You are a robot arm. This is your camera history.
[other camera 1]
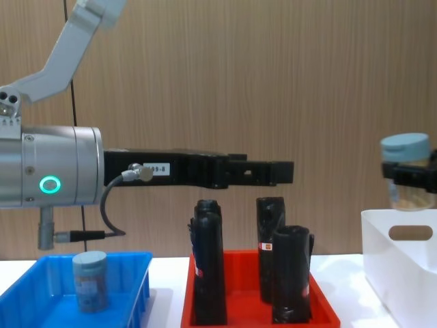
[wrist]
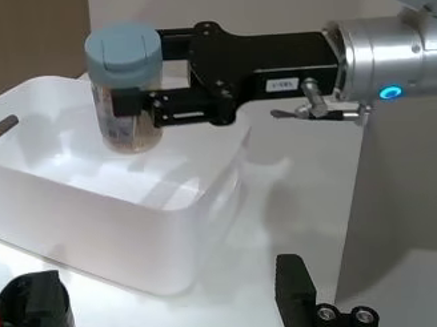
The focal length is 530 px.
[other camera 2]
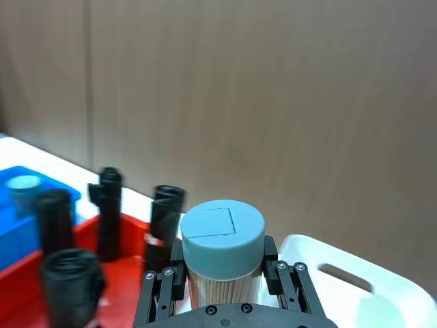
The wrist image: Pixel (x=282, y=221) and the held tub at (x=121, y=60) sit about 13.7 inches from each other.
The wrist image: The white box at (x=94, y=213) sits 18.2 inches from the camera.
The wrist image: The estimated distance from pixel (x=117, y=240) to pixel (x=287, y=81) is 8.7 inches.
